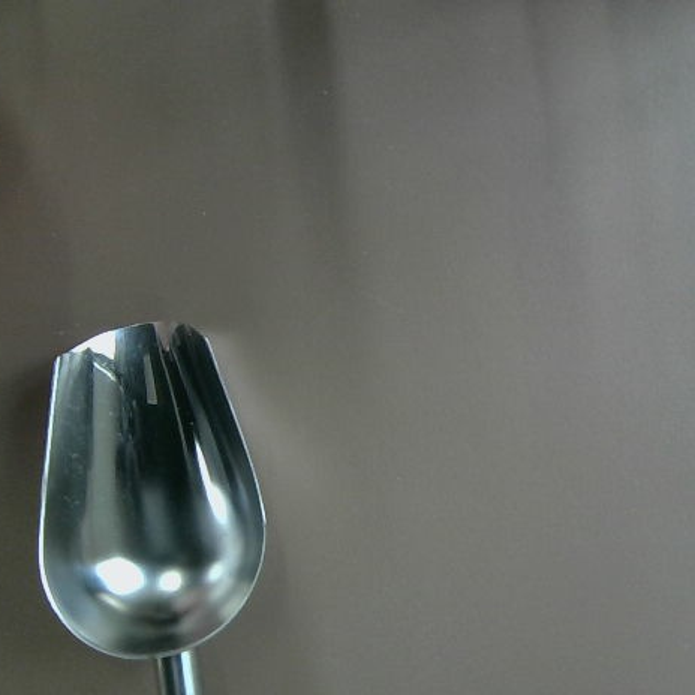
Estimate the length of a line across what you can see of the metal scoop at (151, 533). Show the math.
Physical size ~ 14.5 cm
Endpoints: (143, 658), (165, 325)
Apparent size = sqrt((165 - 143)**2 + (658 - 325)**2) = 334 px
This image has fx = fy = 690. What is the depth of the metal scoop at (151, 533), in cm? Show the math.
Depth = focal length * physical size / apparent size = 690 * 14.5 / 334 = 30.0 cm
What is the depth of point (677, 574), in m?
0.354
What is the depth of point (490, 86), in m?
0.340
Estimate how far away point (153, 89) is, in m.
0.328
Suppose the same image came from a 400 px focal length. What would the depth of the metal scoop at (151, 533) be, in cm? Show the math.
Depth = focal length * physical size / apparent size = 400 * 14.5 / 334 = 17.4 cm
